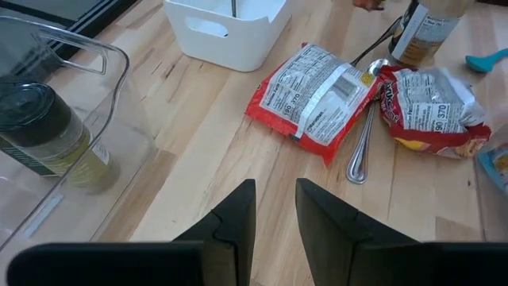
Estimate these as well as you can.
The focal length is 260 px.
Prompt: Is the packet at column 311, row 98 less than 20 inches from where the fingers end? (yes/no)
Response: yes

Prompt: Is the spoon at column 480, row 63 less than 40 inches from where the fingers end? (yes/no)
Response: yes

